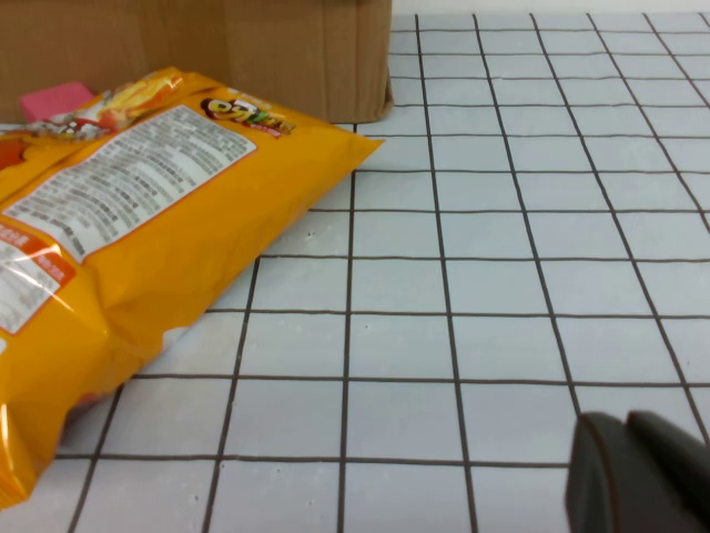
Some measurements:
Which is more close to camera, the spot at pixel column 74, row 335 or the spot at pixel column 510, row 401?
The spot at pixel column 74, row 335
From where the camera sits, does the spot at pixel column 217, row 72 lie nearer than the orange bag at column 145, row 210? True or false?
False
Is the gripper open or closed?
Can't tell; only part of it is visible.
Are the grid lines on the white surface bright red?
No, they are dark, nearly black.
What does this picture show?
A shiny packet with printed labels lies on a white surface marked with a dark grid, with a brown cardboard box and a small pink object behind it and a dark, blurry shape at the bottom right corner.
